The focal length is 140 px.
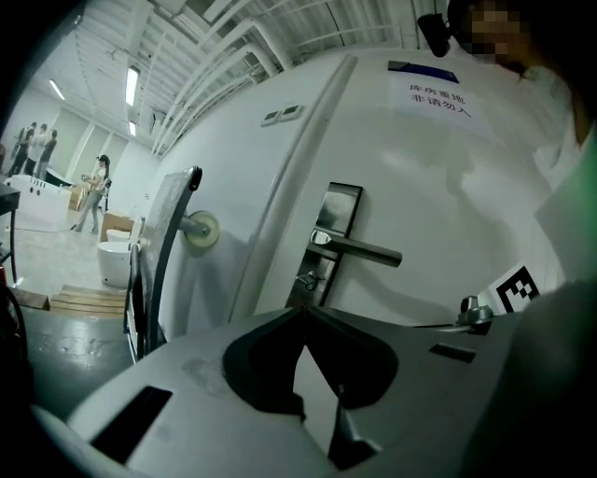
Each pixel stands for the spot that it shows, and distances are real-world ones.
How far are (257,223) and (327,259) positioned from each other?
0.690 ft

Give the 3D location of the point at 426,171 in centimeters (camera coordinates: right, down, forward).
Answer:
(24.8, -13.3, 20.9)

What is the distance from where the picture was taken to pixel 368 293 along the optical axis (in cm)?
22.0

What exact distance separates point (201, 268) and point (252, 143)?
1.851 ft

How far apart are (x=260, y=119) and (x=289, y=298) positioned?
0.781 metres

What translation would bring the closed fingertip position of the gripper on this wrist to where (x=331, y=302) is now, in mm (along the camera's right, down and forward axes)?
(47, 62, 130)

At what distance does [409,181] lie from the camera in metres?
0.223

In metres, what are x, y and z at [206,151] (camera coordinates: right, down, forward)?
(-0.668, -0.614, 0.795)

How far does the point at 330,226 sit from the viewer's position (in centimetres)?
25.8

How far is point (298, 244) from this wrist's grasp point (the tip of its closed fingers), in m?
0.182

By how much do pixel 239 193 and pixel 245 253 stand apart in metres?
0.246

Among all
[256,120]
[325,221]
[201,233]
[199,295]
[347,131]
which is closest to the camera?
[325,221]

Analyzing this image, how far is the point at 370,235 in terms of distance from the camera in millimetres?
238

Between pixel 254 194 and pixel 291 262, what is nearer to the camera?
pixel 291 262

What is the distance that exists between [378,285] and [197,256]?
648mm

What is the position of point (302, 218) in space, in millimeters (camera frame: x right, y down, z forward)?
(3, -41, 296)

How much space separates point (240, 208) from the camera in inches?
17.74

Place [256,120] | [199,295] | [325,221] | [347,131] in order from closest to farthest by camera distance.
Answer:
1. [325,221]
2. [347,131]
3. [199,295]
4. [256,120]

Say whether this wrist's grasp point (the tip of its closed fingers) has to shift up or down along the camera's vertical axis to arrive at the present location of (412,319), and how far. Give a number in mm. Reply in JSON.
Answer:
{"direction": "down", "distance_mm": 83}

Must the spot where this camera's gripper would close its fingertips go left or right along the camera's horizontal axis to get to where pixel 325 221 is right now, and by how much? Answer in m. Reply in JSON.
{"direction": "right", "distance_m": 0.037}

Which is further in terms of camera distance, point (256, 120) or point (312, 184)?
point (256, 120)

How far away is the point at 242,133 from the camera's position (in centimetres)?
59.9

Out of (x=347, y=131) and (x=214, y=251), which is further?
(x=214, y=251)

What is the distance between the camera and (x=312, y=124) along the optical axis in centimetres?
36.6

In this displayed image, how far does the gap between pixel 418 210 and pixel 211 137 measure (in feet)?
4.367

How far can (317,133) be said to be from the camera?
0.349 metres

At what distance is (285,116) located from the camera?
1.527 feet
